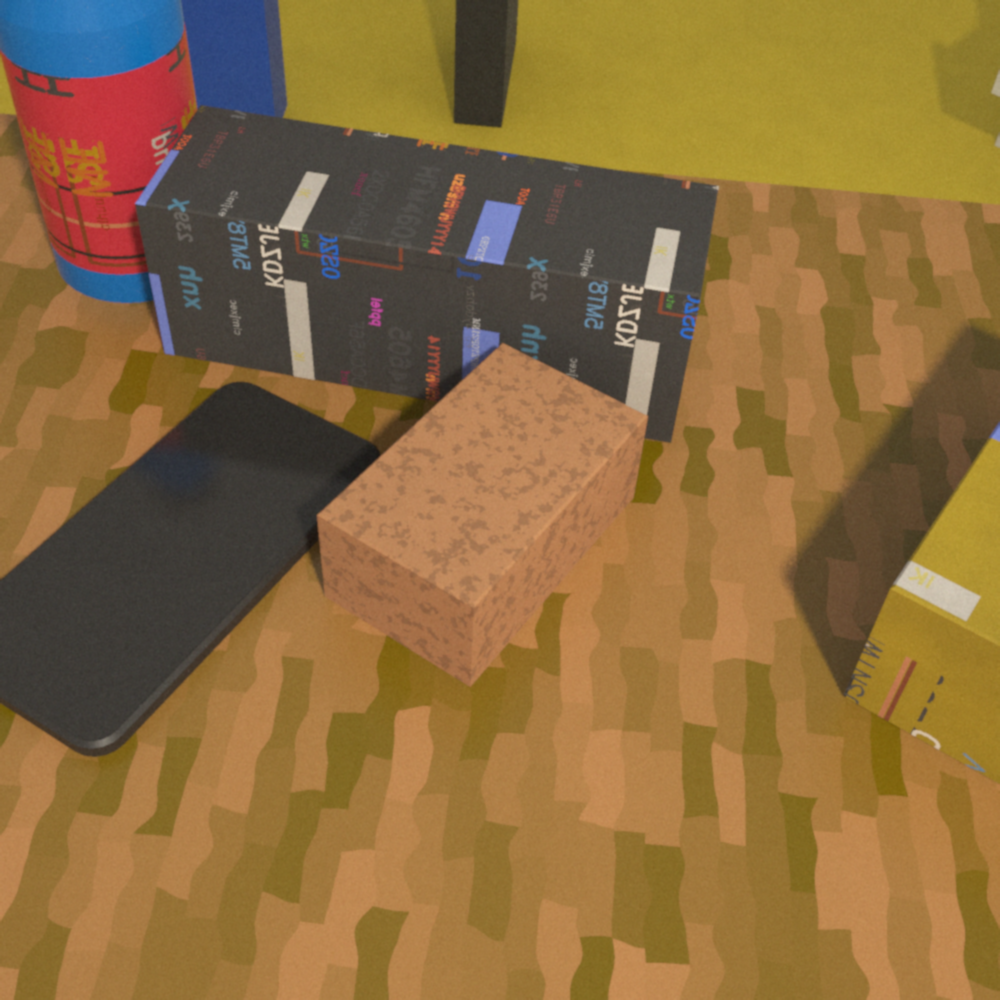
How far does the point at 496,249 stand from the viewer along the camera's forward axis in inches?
17.97

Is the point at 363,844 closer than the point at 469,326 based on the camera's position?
Yes

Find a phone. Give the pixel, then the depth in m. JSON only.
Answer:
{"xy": [167, 564], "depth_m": 0.441}

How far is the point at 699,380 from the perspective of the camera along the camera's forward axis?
1.719 feet

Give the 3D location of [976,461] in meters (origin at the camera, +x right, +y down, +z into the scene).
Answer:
(0.152, -0.012, 0.418)

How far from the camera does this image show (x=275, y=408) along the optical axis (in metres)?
0.49

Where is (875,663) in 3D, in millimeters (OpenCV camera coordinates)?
(117, 51, 407)

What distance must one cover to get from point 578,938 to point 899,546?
0.626ft

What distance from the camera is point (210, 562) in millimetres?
442

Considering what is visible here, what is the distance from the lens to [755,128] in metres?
2.15

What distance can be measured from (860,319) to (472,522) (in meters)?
0.23

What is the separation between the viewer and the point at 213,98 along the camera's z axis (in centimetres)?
203.5

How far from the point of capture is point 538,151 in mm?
2079

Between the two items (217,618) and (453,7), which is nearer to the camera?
(217,618)

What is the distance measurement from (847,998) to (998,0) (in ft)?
8.26

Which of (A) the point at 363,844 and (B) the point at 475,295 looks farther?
(B) the point at 475,295

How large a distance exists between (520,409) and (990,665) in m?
0.17

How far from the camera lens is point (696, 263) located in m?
0.46
